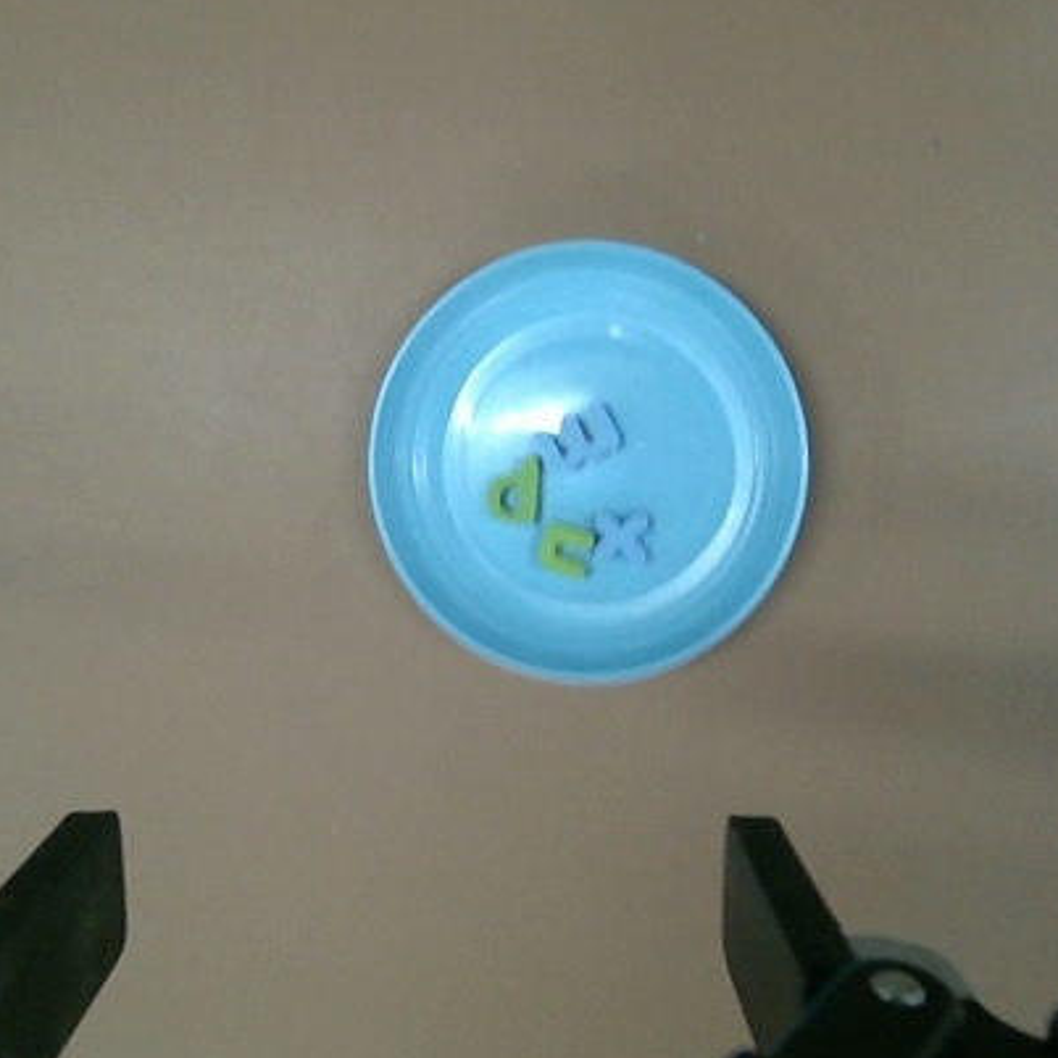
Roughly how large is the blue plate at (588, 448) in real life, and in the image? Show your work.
Physical span ≈ 20.1 cm
Edges: (588, 243), (588, 682)
Apparent span = 682 - 243 = 439 px
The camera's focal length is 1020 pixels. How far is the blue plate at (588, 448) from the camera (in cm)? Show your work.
Depth = focal length * physical span / apparent span = 1020 * 20.1 / 439 = 46.7 cm
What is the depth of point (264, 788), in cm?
52.9
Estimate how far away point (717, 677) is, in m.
0.482
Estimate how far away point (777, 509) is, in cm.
45.5
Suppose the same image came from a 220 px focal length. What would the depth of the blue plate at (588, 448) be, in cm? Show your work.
Depth = focal length * physical span / apparent span = 220 * 20.1 / 439 = 10.1 cm
